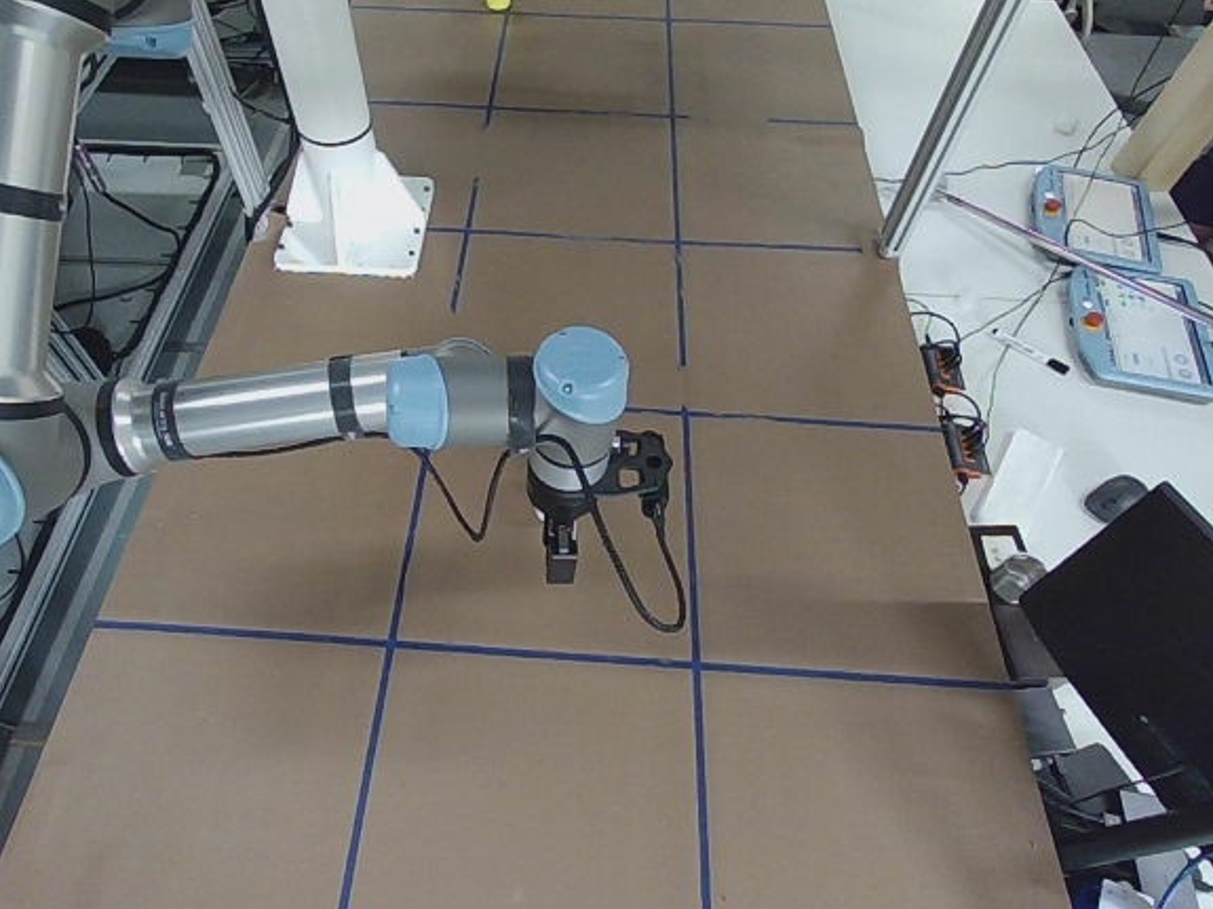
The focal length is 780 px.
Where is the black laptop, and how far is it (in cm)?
(1129, 616), 82.8 cm
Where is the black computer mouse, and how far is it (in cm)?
(1110, 496), 123.9 cm
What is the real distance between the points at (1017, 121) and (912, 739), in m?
1.599
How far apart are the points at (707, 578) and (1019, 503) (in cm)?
57.2
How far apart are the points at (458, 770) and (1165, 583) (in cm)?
78.1
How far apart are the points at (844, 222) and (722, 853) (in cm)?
114.2
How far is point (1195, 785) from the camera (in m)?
0.838
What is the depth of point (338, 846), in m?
0.890
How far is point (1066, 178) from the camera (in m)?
1.703
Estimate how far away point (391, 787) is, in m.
0.927
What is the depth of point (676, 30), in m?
1.908
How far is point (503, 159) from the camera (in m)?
1.622
